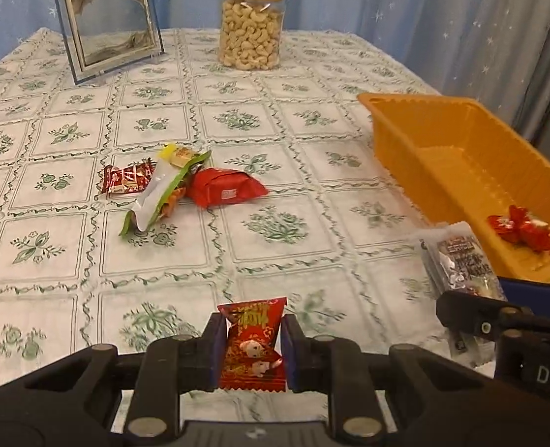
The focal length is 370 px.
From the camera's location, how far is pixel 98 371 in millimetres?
76

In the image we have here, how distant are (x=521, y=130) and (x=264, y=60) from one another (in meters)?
1.18

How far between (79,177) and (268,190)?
0.18 meters

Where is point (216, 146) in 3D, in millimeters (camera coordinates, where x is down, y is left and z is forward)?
(-80, 61, 374)

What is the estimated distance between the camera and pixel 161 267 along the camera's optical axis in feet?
0.84

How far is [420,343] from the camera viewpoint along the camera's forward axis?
0.24m

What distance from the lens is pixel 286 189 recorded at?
339 mm

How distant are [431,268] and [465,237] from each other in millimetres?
31

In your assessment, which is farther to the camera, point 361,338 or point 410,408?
point 361,338

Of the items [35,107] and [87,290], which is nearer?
[87,290]

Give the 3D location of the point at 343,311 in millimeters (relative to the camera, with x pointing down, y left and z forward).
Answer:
(62, -48, 251)

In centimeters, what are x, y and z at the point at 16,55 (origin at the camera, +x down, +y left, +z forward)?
(-32.7, 48.8, 52.0)

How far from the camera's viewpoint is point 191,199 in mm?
308

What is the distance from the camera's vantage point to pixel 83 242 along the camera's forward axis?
0.26 meters

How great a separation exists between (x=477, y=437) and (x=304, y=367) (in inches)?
2.07

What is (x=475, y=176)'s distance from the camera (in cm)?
41.2

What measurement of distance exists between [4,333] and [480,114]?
55.9 cm

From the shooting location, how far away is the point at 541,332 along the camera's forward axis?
10.5 centimetres

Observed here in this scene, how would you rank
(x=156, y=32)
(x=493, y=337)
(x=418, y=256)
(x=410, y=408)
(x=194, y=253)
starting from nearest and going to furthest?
(x=410, y=408) → (x=493, y=337) → (x=194, y=253) → (x=418, y=256) → (x=156, y=32)

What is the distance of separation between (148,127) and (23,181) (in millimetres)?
152

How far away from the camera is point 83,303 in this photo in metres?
0.22

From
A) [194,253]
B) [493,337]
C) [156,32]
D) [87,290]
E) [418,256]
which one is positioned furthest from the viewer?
[156,32]
